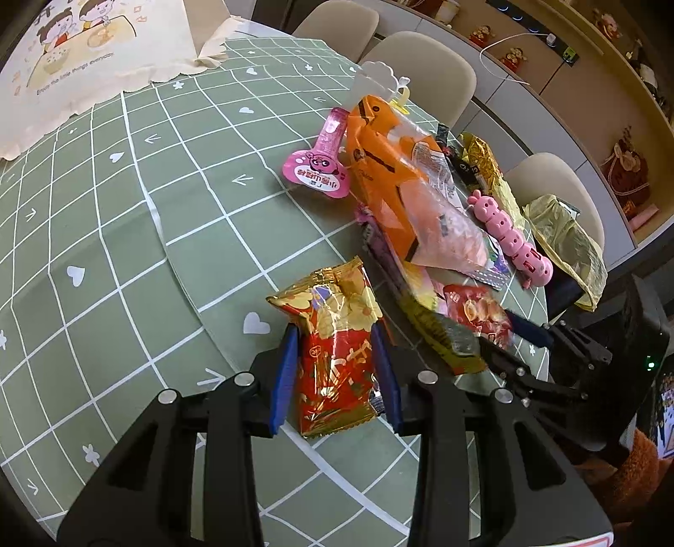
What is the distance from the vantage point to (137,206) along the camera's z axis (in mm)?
136

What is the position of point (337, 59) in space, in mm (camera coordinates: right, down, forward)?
(6, -396, 375)

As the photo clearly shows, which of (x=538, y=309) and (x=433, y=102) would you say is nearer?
(x=538, y=309)

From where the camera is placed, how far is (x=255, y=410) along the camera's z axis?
0.216ft

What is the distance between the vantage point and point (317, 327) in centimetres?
11.4

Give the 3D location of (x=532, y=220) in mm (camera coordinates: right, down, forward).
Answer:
(348, -84, 352)

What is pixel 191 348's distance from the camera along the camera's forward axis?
0.117m

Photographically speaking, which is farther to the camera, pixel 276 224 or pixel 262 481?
pixel 276 224

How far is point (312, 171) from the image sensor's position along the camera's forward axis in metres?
0.177

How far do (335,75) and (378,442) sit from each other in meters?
0.453

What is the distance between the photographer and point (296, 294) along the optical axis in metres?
0.118

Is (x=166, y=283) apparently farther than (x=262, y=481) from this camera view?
Yes

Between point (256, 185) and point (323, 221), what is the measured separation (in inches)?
2.24

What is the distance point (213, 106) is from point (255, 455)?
293 mm

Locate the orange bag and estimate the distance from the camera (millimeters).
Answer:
(405,185), 155 millimeters

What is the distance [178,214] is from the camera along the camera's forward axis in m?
0.146

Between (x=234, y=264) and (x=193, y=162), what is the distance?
3.79 inches

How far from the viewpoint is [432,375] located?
0.249 ft

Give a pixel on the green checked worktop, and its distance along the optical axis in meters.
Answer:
[127,236], 0.126 meters
